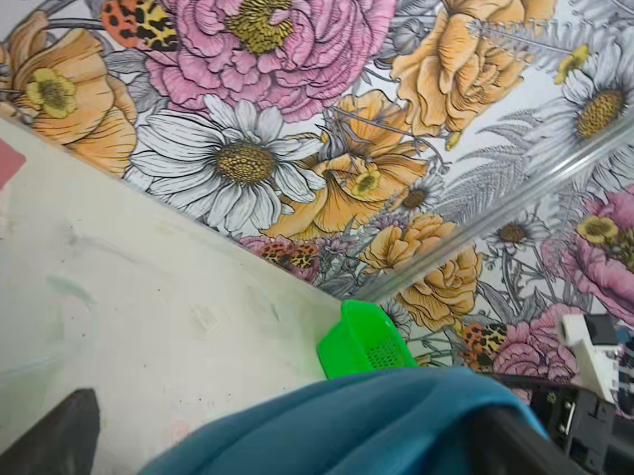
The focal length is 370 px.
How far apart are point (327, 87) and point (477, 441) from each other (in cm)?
53.9

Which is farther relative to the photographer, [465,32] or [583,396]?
[465,32]

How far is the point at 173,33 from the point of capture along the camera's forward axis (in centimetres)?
43.6

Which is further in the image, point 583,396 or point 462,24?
point 462,24

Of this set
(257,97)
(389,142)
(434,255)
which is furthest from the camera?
(434,255)

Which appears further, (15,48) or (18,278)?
(15,48)

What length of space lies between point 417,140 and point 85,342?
23.83 inches

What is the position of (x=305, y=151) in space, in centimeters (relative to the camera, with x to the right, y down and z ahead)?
(-2.3, -14.3, 63.8)

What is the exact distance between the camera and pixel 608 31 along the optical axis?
66.5cm

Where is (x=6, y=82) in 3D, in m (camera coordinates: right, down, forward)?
(-0.375, -0.176, 0.406)

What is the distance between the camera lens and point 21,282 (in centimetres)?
33.1

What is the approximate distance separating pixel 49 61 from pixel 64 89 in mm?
35

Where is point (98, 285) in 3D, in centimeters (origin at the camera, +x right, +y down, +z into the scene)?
(-24.3, 4.8, 40.0)

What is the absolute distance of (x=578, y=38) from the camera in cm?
65.3

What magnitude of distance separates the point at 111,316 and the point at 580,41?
2.705ft

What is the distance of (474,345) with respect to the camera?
897 mm

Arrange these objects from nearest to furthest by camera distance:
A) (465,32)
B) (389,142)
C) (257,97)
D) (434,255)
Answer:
(257,97), (465,32), (389,142), (434,255)

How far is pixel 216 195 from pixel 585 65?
0.706m

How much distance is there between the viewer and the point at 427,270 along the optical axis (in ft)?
3.300

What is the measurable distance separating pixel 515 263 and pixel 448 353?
24.5 cm

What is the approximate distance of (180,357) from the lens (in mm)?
448

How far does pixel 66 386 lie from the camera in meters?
0.323

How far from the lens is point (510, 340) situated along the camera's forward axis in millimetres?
863
